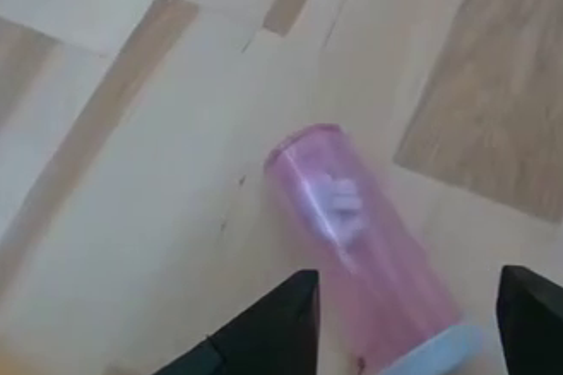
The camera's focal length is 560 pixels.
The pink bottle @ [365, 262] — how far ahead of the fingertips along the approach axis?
25mm.
